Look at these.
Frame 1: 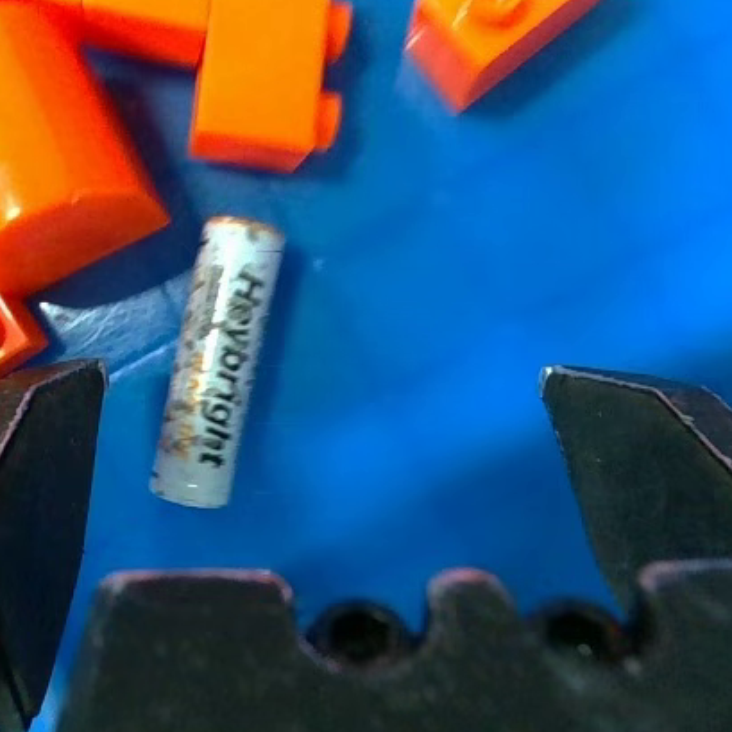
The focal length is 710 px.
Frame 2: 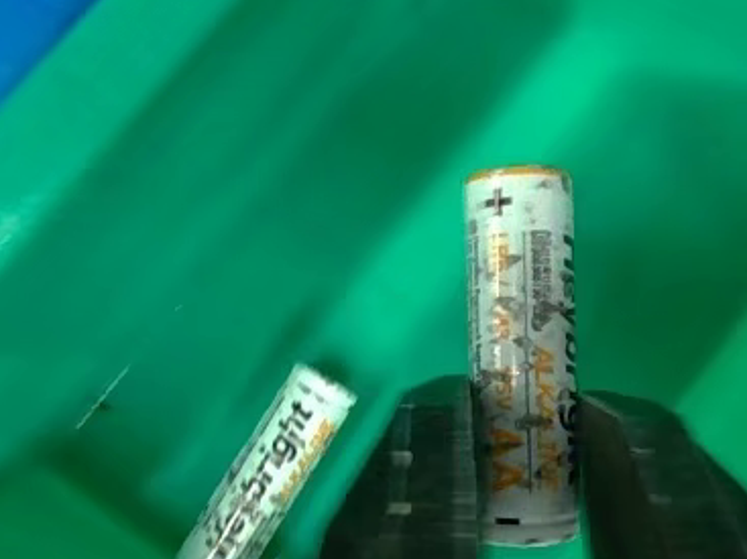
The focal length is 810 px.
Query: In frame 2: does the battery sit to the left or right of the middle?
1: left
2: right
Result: 2: right
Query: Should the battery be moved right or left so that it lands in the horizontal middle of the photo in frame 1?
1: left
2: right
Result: 2: right
